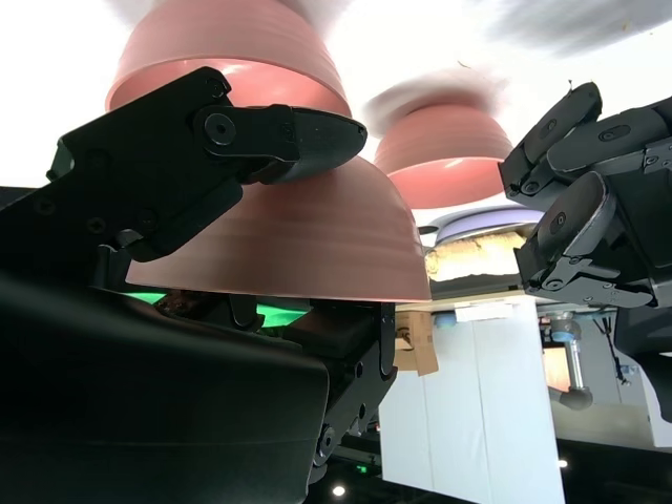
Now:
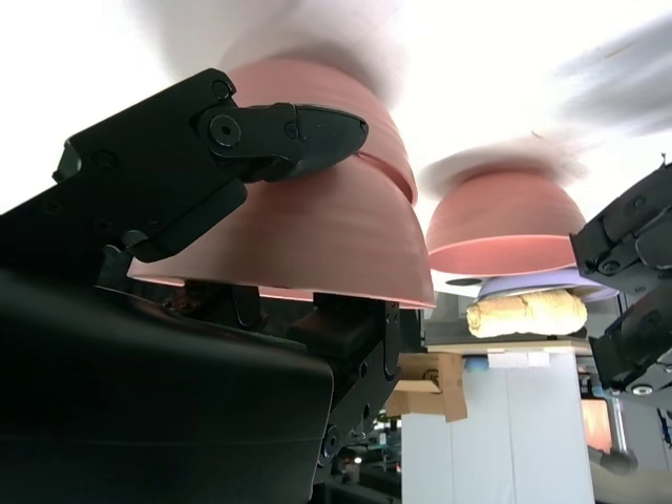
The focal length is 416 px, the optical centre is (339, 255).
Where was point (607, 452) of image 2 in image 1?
[566, 390]
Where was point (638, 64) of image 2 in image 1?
out of view
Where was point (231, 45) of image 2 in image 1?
out of view
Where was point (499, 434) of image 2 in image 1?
[468, 383]
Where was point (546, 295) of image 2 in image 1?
[498, 238]
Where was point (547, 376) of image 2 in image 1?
[511, 327]
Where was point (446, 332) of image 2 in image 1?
hidden
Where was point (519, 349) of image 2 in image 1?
[483, 301]
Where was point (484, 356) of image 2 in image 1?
[452, 311]
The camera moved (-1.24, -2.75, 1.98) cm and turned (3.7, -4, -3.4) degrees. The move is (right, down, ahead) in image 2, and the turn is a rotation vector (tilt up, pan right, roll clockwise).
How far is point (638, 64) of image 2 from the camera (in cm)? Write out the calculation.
In image 1: out of view, so can't triangulate
Depth by eye ~ 18.0 cm
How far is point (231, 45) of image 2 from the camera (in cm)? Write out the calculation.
In image 1: out of view, so can't triangulate
Depth by eye ~ 18.4 cm
